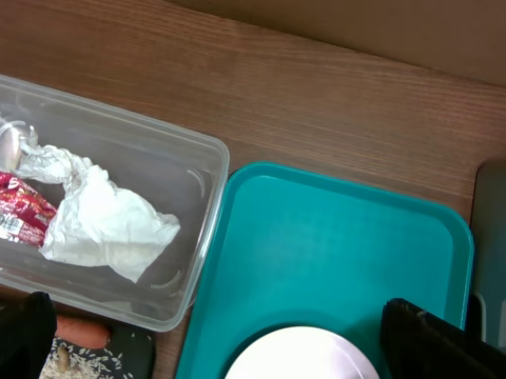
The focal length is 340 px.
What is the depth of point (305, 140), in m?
0.438
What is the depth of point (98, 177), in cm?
36.6
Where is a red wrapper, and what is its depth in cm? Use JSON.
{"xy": [20, 214], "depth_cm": 38.2}
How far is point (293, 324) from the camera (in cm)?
39.7
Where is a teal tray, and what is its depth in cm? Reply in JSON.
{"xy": [331, 245], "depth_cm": 41.3}
